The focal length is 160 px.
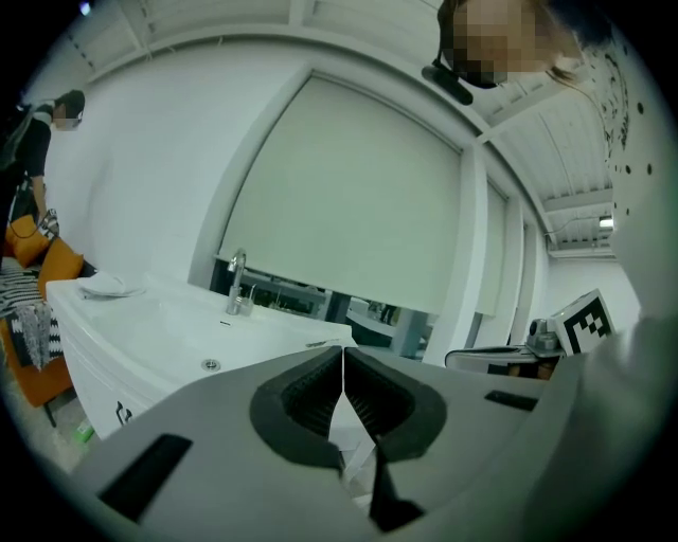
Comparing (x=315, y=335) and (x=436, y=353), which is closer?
(x=315, y=335)

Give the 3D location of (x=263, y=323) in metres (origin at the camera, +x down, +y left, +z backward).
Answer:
(0.214, 0.303, -0.576)

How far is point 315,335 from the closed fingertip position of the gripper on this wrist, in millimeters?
561

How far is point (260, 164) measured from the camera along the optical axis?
0.76 metres

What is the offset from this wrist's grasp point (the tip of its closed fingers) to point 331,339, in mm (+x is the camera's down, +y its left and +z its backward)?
(234, 46, -511)

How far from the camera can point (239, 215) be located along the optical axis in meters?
0.75

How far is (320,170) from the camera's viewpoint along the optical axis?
84.8 cm

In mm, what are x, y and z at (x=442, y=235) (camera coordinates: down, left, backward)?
(-257, -775, -1085)

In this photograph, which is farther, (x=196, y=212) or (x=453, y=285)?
(x=453, y=285)

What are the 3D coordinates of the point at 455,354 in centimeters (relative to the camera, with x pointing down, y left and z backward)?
(10.1, -13.6, -15.2)

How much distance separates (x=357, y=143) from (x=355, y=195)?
395mm

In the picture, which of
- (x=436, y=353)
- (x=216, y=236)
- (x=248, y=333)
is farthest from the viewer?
(x=436, y=353)

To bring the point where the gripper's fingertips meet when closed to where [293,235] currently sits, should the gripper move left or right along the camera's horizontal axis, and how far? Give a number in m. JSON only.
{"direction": "left", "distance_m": 0.256}

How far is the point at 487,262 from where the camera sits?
1288 mm

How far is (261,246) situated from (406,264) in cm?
88.0

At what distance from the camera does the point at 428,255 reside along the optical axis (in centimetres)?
105.1

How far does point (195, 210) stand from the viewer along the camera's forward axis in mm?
543

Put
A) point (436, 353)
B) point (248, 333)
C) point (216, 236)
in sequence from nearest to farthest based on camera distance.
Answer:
1. point (248, 333)
2. point (216, 236)
3. point (436, 353)

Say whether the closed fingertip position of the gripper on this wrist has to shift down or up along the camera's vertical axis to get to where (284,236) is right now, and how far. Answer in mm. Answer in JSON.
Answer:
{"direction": "up", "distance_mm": 227}

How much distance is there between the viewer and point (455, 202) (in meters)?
1.13

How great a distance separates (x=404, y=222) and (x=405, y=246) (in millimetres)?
156

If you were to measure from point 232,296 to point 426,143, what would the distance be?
1.72m

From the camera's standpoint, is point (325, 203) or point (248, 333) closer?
point (248, 333)

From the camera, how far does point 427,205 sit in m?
1.04

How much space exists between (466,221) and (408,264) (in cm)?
67.5

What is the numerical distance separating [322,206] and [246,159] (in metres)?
0.51

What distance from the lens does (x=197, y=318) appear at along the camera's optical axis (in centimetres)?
44.5
